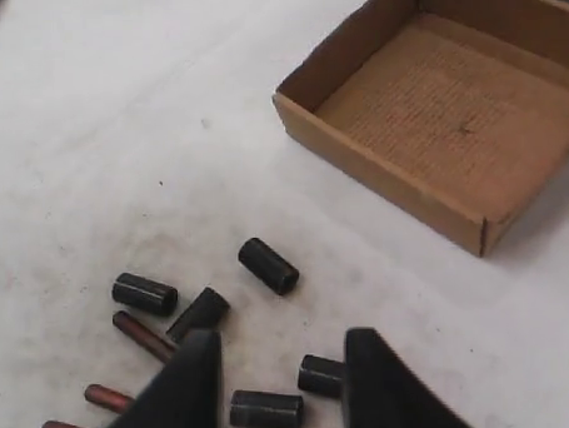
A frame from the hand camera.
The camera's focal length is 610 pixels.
Q1. For point (x=74, y=19) and point (x=380, y=403), how much farther from the camera is the first? In centimetres, please. Reply in plain English.
A1. The additional distance from the camera to point (x=74, y=19), beyond point (x=380, y=403), is 42.8 centimeters.

Q2. Identify the one closer to the camera: point (x=113, y=41) or point (x=532, y=30). Reply in plain English.
A2. Checking point (x=113, y=41) against point (x=532, y=30), the one with less depth is point (x=532, y=30).

Q3. Distance, the box located at (x=472, y=105) to point (x=413, y=20)? In centimetres, please. Reply in plain English.
A3. The distance from the box located at (x=472, y=105) to point (x=413, y=20) is 8.9 centimeters.

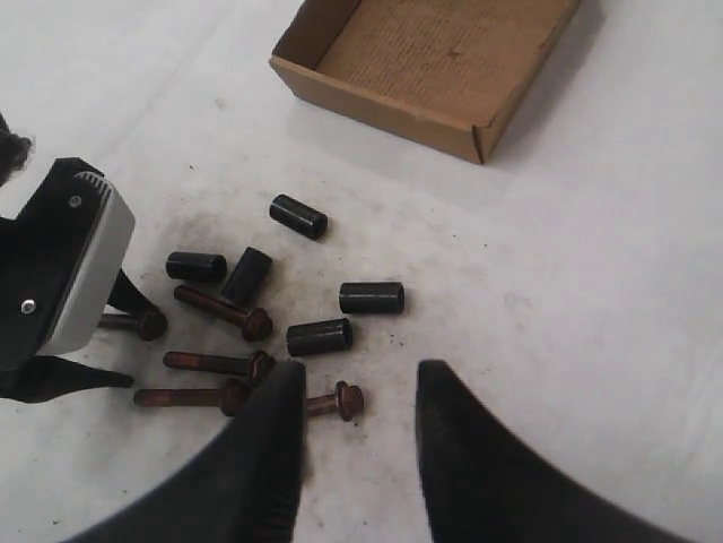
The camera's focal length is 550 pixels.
Q4. For point (x=92, y=96) and point (x=270, y=333), how much farther from the camera is the first? In centimetres, please. Reply in plain English.
A4. The additional distance from the camera to point (x=92, y=96), beyond point (x=270, y=333), is 13.4 centimeters.

Q5. Identify the one closer to the camera: point (x=270, y=250) or the sleeve located at (x=318, y=337). Reply in plain English.
A5. Checking point (x=270, y=250) against the sleeve located at (x=318, y=337), the one with less depth is the sleeve located at (x=318, y=337).

Q6. Distance, point (x=270, y=250) to the sleeve located at (x=318, y=337)? In centimetres, please. Reply in plain English.
A6. The distance from point (x=270, y=250) to the sleeve located at (x=318, y=337) is 7.6 centimeters.

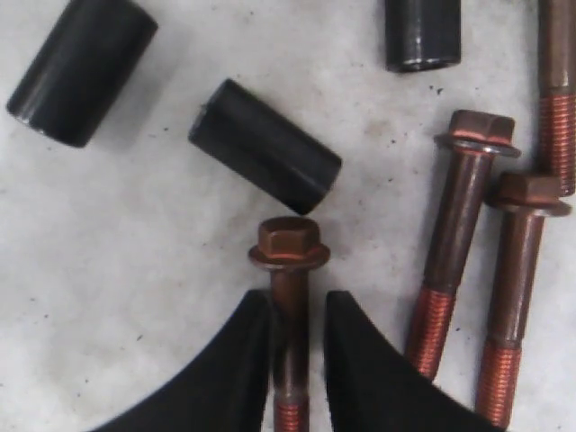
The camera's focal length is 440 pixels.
Q7. Distance, the bolt located at (x=288, y=256) to point (x=171, y=100)? In centimetres, please. Reply in plain English.
A7. The distance from the bolt located at (x=288, y=256) to point (x=171, y=100) is 4.8 centimeters.

